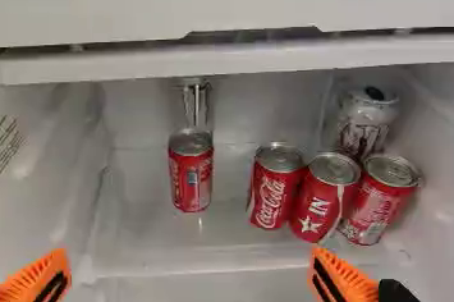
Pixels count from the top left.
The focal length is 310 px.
In the real world, how wide is the red cylindrical metal can near (x=331, y=179) (centimetres)? Width-wise, the red cylindrical metal can near (x=331, y=179) comes in at 5.4 cm.
How much does the red cylindrical metal can near (x=331, y=179) measure along its longest side (centimetres)? Based on the photo, the length of the red cylindrical metal can near (x=331, y=179) is estimated at 11.0 cm.
The red cylindrical metal can near (x=331, y=179) — depth (centimetres)? In camera coordinates, the red cylindrical metal can near (x=331, y=179) has a depth of 31.9 cm.
how far the red cylindrical metal can near (x=331, y=179) from the silver can near (x=362, y=119)
(Unit: centimetres) The silver can near (x=362, y=119) lies at a distance from the red cylindrical metal can near (x=331, y=179) of about 8.1 cm.
